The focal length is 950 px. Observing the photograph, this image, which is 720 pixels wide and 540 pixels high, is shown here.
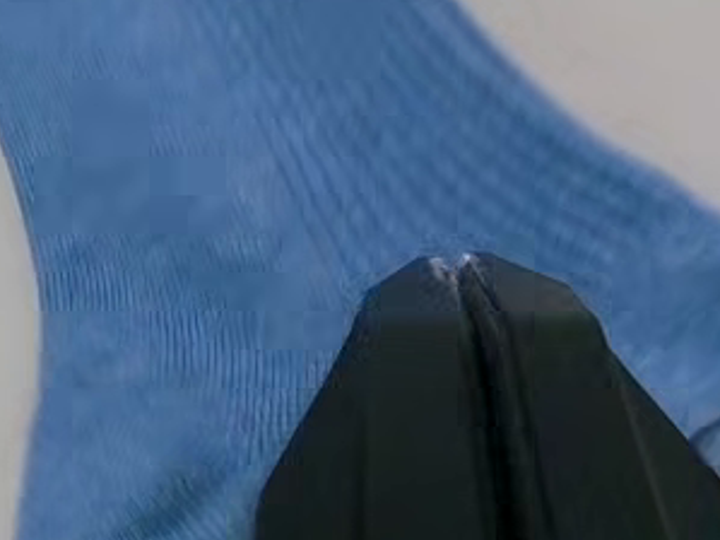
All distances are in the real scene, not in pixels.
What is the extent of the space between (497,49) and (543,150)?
0.02m

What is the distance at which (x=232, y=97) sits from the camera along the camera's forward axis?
153 mm

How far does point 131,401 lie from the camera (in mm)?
128

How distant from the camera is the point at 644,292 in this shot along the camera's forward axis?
0.405ft

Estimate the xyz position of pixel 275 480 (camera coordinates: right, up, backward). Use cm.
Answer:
(-0.6, -1.5, -6.7)

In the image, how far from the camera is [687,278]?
4.80 inches

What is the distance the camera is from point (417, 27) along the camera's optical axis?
15.2cm

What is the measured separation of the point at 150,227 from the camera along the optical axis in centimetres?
14.2

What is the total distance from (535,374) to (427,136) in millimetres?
77

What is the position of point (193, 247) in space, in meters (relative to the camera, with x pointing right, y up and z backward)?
(-0.024, 0.003, -0.140)

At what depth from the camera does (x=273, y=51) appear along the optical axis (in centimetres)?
15.6

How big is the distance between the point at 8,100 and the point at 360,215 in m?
0.07

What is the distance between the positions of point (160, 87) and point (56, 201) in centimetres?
2.5

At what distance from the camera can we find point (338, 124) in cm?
14.6

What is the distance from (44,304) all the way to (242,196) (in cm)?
3.3

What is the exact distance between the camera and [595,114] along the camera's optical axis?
149mm

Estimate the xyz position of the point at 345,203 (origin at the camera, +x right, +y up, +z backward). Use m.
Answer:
(-0.002, 0.010, -0.139)
